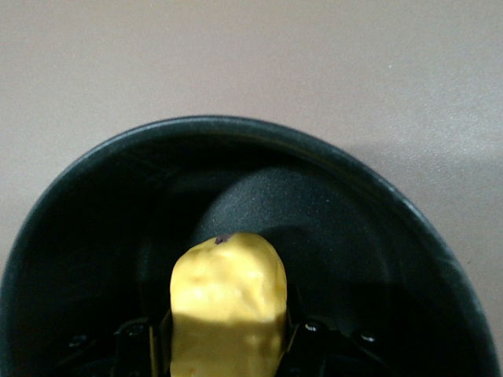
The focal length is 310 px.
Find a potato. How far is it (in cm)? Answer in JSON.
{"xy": [228, 302], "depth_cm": 12.1}
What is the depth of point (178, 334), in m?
0.124
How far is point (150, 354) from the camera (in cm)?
9.5
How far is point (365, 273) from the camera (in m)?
0.158
